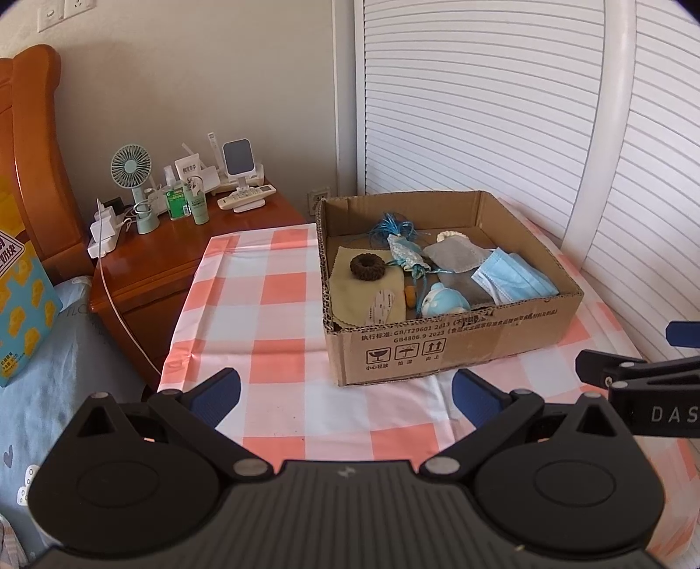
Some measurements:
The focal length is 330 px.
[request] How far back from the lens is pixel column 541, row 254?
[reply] 0.328 metres
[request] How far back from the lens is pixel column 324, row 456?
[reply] 0.247 metres
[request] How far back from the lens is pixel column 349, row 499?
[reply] 0.051 metres
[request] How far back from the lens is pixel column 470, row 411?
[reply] 0.114 metres
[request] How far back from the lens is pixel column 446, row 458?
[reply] 0.063 metres
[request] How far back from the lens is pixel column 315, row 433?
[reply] 0.264 metres
